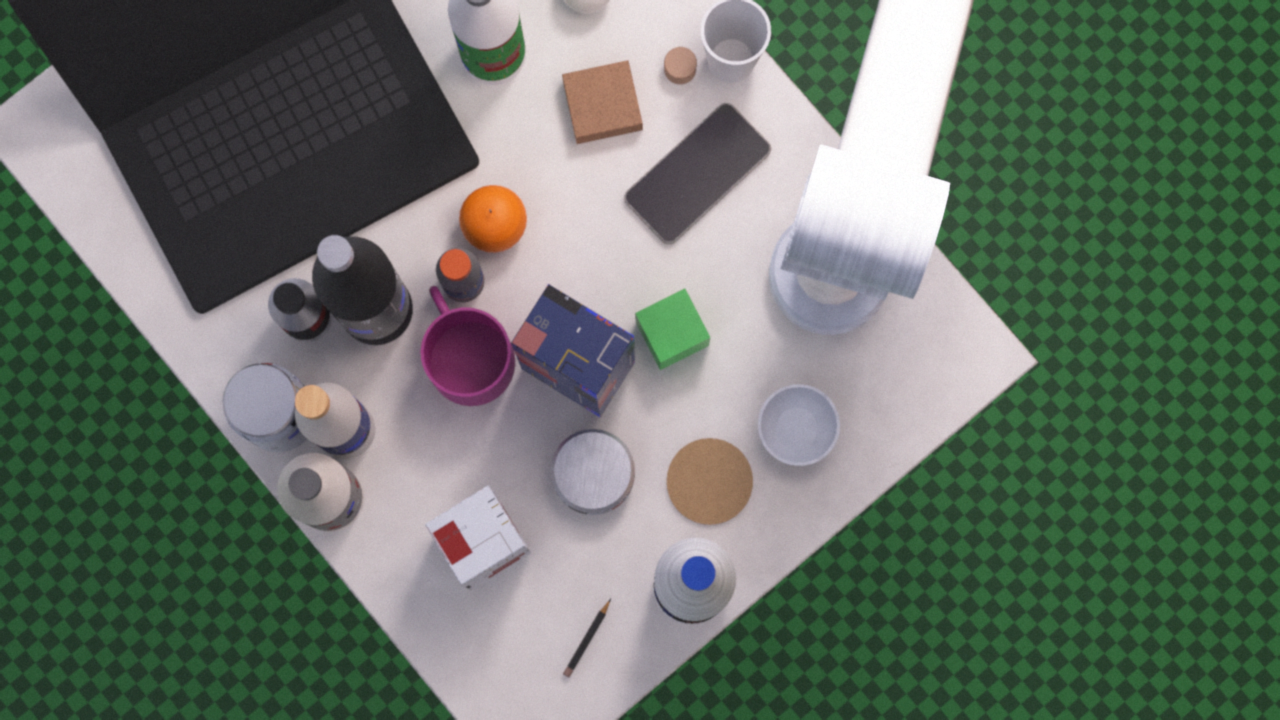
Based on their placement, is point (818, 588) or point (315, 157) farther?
point (818, 588)

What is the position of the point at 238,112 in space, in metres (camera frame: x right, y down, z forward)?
(-0.418, -0.258, 2.210)

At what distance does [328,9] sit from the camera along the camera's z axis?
2.224 metres

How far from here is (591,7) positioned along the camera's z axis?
7.219 ft

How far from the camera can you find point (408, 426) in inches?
85.61

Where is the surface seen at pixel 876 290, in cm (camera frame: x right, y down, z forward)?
(22.0, -6.5, 197.8)

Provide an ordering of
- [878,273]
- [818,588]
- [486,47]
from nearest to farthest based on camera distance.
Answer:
[878,273] < [486,47] < [818,588]

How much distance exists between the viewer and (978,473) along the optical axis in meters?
2.991

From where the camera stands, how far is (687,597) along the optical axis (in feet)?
6.309

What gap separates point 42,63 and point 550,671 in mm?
1431

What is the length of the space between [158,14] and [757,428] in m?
0.735

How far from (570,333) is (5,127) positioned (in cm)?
67.2

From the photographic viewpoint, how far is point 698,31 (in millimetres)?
2235

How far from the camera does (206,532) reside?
2.981 metres

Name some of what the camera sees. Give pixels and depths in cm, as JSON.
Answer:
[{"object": "bottle", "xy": [334, 420], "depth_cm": 200.1}, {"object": "cube", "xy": [672, 329], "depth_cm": 213.1}]

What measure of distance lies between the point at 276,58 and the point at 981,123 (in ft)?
3.993

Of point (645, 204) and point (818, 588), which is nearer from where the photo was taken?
point (645, 204)

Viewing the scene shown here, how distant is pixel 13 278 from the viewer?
3.035 metres
